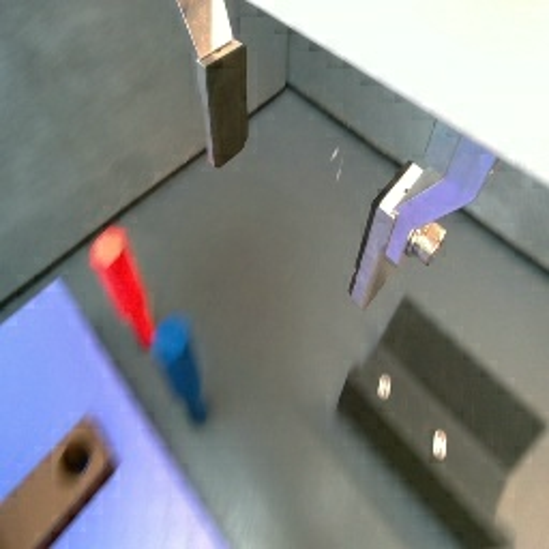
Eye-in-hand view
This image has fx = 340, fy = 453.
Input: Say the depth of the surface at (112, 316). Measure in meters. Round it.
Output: 0.32m
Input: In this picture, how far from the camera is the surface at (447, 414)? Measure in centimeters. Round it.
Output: 27cm
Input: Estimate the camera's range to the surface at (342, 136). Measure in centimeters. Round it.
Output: 44cm
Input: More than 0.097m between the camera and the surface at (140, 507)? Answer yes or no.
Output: Yes
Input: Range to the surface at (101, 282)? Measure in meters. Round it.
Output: 0.34m
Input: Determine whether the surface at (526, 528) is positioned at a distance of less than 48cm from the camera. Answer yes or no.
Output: Yes
